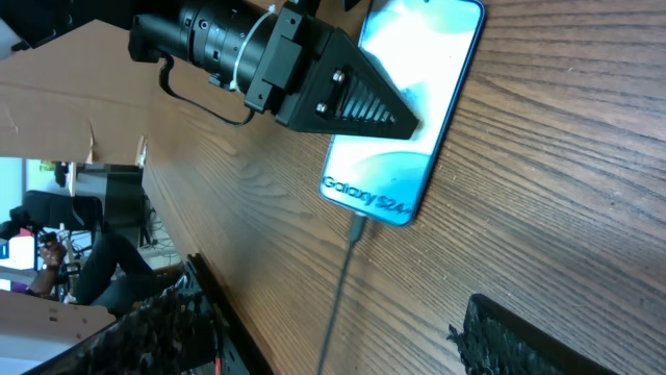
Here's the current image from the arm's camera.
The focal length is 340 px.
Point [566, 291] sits 18 cm from the camera.
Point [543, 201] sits 19 cm from the camera.
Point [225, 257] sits 49 cm from the camera.
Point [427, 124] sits 23 cm from the camera.
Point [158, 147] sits 74 cm from the camera.
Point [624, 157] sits 16 cm from the camera.
